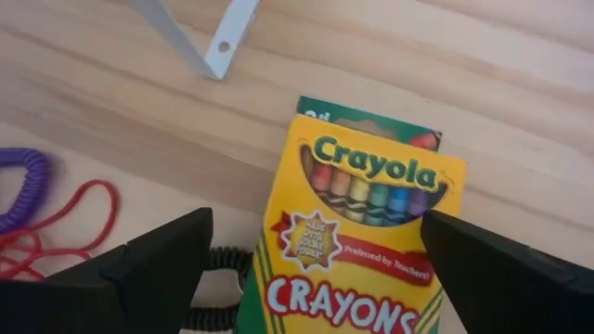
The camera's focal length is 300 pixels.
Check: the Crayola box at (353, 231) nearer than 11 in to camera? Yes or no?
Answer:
yes
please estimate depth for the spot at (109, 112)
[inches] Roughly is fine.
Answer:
roughly 7 in
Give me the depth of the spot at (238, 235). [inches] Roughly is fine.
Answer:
roughly 6 in
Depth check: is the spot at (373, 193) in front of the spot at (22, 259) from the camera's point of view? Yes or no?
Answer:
yes
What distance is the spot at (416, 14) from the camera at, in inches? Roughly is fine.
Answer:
roughly 6 in
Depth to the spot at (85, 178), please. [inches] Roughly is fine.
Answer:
roughly 6 in
